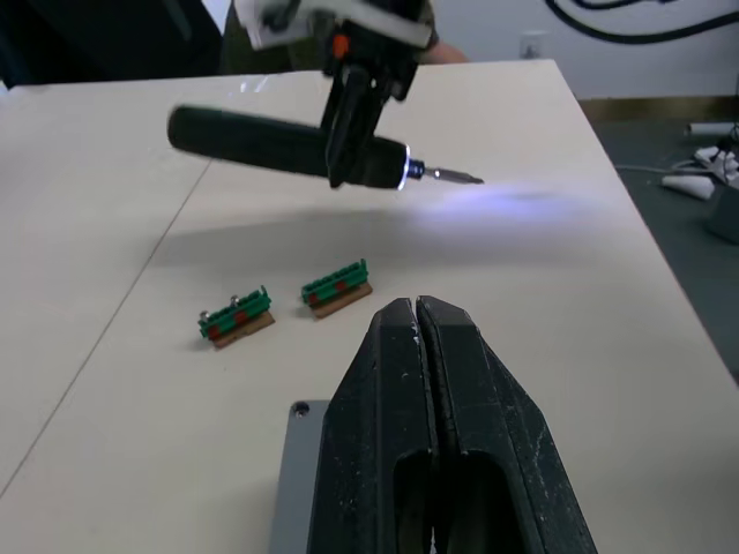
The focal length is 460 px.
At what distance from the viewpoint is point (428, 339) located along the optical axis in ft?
0.235

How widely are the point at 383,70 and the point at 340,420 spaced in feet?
0.703

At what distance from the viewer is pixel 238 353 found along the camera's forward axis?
0.883 feet

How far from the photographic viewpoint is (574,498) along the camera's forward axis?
55mm

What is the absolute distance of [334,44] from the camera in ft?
0.747

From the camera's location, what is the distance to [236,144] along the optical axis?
0.903 feet

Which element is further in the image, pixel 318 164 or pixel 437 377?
pixel 318 164

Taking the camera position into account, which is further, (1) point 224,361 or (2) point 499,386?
(1) point 224,361

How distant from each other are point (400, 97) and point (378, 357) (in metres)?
0.219

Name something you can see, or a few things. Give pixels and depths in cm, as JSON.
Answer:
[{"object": "lid", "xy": [299, 410], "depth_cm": 18.5}]

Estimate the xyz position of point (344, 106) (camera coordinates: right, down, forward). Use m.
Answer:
(-0.013, -0.091, 0.241)

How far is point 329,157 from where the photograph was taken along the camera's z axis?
26.7cm

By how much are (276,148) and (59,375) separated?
189mm

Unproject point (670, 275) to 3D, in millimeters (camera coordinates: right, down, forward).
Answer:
(188, -1, 278)

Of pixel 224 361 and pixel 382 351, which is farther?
pixel 224 361

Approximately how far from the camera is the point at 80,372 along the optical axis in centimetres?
26.7

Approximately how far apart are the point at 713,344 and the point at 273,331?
24.9cm

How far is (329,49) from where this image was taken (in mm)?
231
